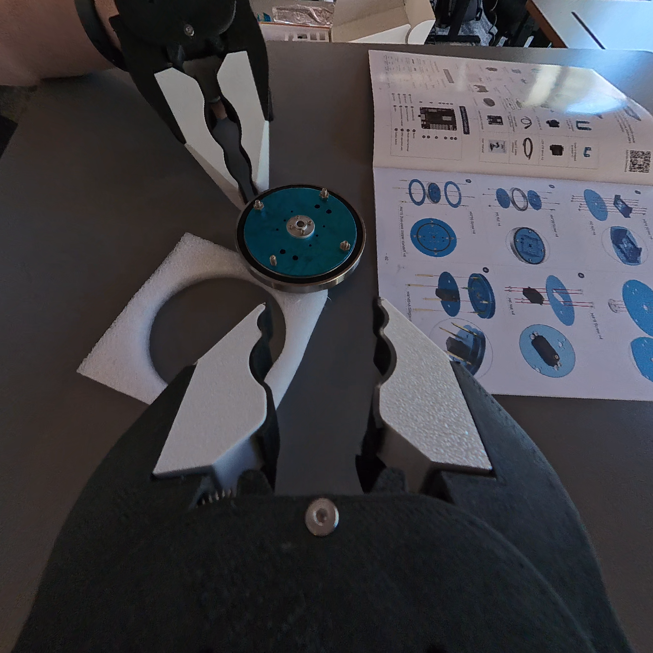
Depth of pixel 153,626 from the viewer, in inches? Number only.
1.5
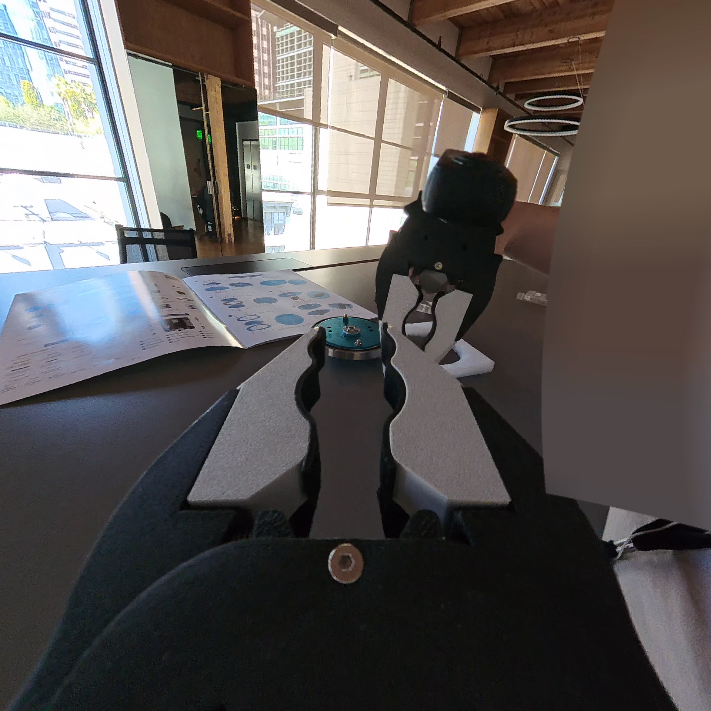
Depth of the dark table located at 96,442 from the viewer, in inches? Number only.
8.2
